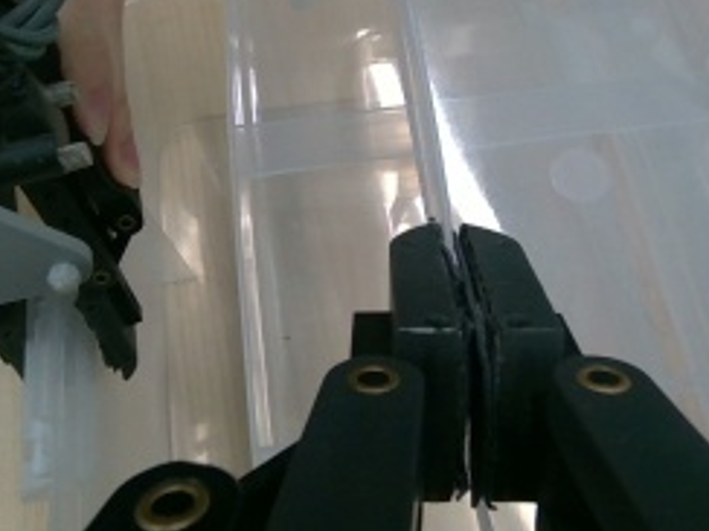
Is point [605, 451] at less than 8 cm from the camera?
Yes.
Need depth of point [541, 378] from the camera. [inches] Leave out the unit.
3.1
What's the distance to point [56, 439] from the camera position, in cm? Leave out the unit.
22.9
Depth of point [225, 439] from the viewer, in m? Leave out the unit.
0.286
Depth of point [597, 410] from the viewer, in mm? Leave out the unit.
67
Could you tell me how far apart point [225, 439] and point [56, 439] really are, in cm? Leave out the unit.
7.6
